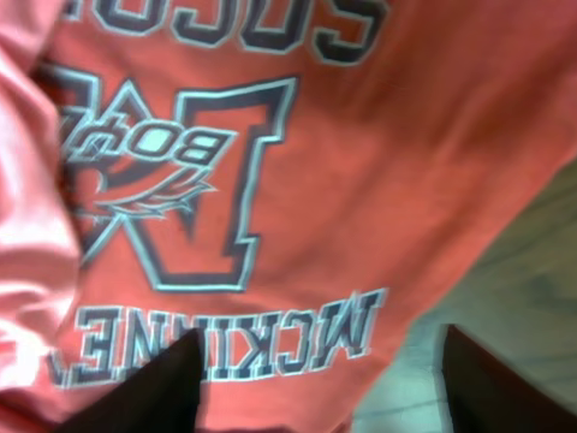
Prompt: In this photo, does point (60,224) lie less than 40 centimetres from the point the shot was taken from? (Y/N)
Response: Y

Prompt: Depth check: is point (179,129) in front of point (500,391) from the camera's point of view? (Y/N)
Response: N

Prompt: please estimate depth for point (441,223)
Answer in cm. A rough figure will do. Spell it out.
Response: eighteen centimetres

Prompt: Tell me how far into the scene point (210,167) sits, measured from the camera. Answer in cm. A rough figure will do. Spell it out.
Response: twenty centimetres

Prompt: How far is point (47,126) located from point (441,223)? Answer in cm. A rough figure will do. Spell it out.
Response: twenty centimetres

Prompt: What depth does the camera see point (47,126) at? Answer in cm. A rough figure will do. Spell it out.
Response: twenty centimetres

